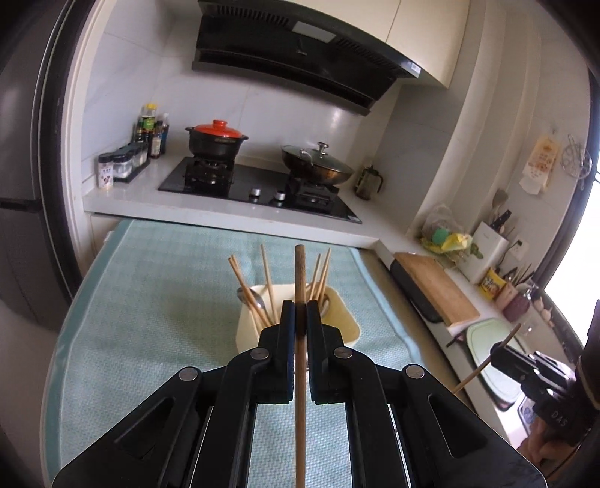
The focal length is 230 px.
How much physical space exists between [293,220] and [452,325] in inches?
22.64

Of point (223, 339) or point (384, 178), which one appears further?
point (384, 178)

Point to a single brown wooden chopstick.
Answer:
(300,285)

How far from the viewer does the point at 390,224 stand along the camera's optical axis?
3.394 feet

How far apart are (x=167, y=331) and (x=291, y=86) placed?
1052mm

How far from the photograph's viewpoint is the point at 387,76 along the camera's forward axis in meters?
0.80

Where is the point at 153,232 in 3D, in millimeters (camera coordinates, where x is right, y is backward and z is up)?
(-401, -553, 44)

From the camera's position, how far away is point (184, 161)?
2.959ft

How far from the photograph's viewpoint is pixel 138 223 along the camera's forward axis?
0.56 metres

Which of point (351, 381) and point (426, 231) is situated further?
point (426, 231)

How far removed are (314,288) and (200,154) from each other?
677 mm

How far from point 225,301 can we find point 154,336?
17.2 cm

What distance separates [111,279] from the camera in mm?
384

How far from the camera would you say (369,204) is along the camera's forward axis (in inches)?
47.29

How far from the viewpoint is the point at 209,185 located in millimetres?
764

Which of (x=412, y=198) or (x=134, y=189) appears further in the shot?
(x=412, y=198)

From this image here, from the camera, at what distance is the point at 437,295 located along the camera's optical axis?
591 mm

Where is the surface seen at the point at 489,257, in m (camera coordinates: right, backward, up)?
(0.810, -0.734, -0.036)
